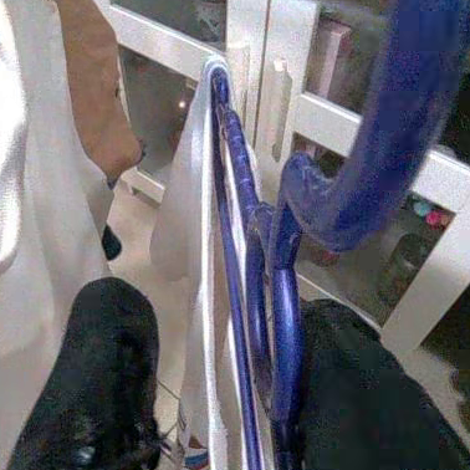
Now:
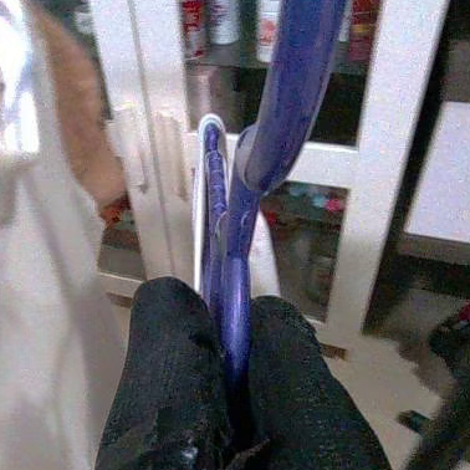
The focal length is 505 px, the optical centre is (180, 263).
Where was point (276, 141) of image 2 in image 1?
on the gripper
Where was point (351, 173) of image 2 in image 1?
[464, 197]
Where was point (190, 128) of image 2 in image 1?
[304, 89]
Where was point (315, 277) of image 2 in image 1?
[391, 277]
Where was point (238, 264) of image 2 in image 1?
moved
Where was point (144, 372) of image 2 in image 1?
on the gripper
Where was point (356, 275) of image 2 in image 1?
[431, 297]
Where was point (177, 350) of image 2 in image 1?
on the gripper
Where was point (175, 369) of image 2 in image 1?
on the gripper
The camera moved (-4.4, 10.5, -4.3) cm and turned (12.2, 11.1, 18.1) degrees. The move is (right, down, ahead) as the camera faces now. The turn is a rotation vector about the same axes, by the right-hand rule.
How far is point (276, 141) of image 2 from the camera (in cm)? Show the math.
Same point in image 1: it moves with the camera, so can't triangulate
Estimated depth ≈ 6.2 cm
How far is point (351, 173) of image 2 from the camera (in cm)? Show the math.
Same point in image 1: (464, 197)
Lens distortion: small
With the camera's turn undone = (464, 197) rotated by (-12.2, -11.1, -18.1) degrees = (329, 242)
Parallax in y = 242 − 173 = 69 px
Pixels from centre = 242 − 263 = -21 px
Depth = (focal length × move down − pixels from centre × move ahead) ÷ parallax = (505 × 10.5 − (-21) × (-4.3)) ÷ 69 = (5302.5 − 90.3) ÷ 69 = 5212.2 ÷ 69 = 75.5 cm
